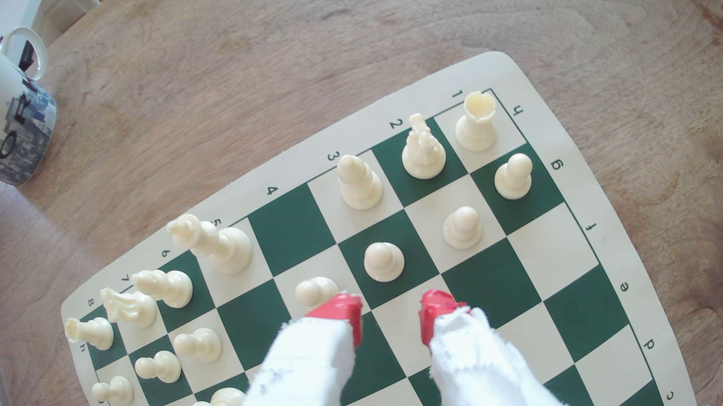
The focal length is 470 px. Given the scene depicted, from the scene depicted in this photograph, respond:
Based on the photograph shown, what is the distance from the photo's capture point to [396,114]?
0.813 feet

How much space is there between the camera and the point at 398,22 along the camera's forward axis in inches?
10.50

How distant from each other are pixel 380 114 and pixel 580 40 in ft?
0.452

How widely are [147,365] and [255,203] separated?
4.31 inches

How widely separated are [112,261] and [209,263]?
78 mm

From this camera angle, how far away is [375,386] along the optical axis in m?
0.211

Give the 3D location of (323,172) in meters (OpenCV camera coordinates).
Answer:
(-0.030, -0.021, 0.244)

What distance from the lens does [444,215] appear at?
229 mm

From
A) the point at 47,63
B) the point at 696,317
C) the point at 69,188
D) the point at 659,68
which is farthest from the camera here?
the point at 47,63

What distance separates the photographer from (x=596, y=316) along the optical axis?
0.206 meters

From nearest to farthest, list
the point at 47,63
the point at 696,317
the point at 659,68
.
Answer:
the point at 696,317, the point at 659,68, the point at 47,63

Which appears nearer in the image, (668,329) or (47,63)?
(668,329)

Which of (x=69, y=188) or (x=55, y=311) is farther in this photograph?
(x=69, y=188)

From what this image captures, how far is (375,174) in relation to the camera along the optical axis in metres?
0.234

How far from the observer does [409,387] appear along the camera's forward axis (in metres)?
0.209

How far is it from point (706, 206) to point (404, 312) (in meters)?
0.192

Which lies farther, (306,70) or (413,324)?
(306,70)

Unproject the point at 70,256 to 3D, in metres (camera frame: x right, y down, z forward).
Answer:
(-0.218, 0.031, 0.255)

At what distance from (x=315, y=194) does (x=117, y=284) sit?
14.1cm

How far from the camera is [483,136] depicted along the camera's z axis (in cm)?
22.6

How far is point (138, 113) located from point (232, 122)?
0.082 meters

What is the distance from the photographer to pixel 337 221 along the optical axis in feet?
0.772

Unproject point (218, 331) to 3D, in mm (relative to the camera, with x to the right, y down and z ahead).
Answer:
(-86, 64, 228)
